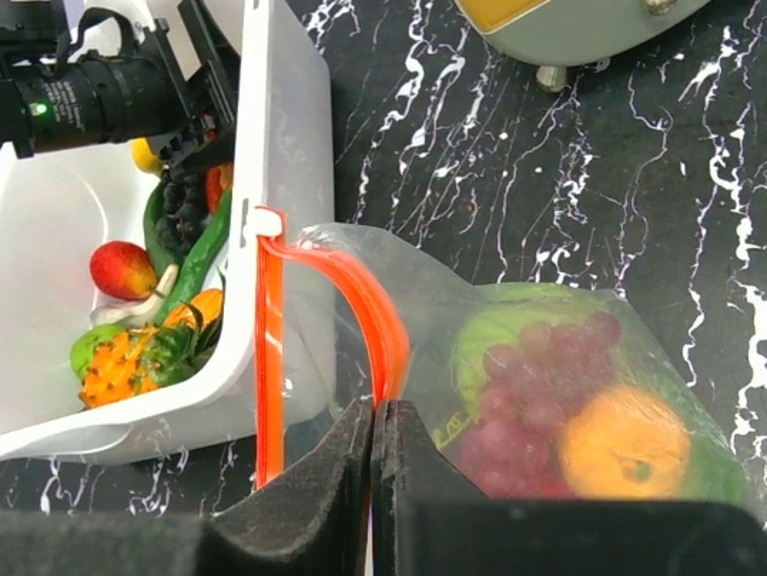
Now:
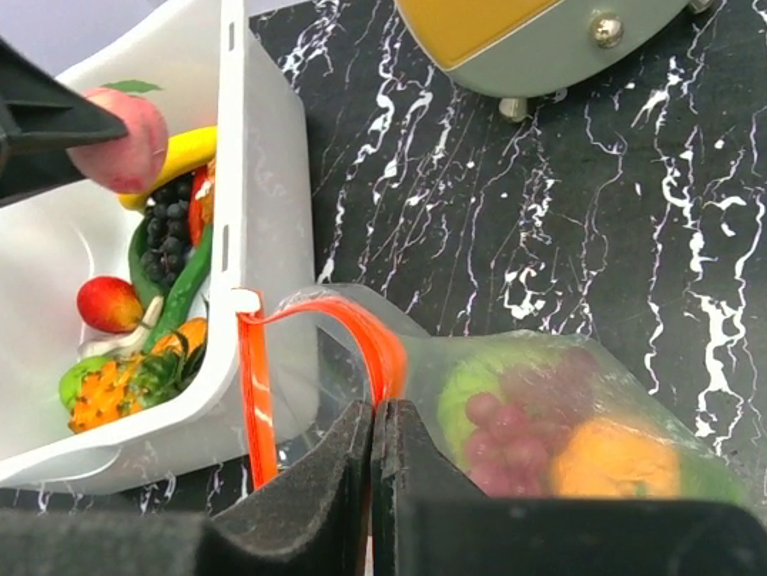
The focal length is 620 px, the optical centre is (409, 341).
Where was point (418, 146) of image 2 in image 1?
[448, 114]
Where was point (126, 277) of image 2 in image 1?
[140, 243]
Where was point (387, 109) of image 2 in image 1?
[416, 73]
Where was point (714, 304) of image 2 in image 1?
[761, 295]
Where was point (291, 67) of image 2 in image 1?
[316, 26]
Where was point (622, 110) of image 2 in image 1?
[669, 83]
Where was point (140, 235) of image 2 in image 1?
[156, 200]
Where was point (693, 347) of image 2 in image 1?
[735, 339]
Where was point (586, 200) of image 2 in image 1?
[626, 178]
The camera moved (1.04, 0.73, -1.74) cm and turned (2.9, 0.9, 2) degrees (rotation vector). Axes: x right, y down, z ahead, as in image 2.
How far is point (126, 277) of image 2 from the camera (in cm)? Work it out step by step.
Match in image 1: (140, 243)
Lens distortion: small
With the camera's turn undone = (140, 243) rotated by (-2.9, -0.9, -2) degrees = (127, 284)
Disparity in y = 284 - 277 = 7 px, too small to triangulate
Depth ≈ 66.1 cm
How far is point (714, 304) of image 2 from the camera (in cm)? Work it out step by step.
Match in image 1: (761, 295)
Lens distortion: small
With the camera's turn undone = (761, 295) rotated by (-2.9, -0.9, -2) degrees = (746, 315)
Disparity in x = 746 - 714 = 32 px
Pixels from centre = 746 - 409 = 337 px
Depth = (focal length * move right - pixels from centre * move ahead) / disparity = (620 * 1.04 - 337 * (-1.74)) / 32 = (644.8 - (-586.38)) / 32 = 1231.18 / 32 = 38.5 cm
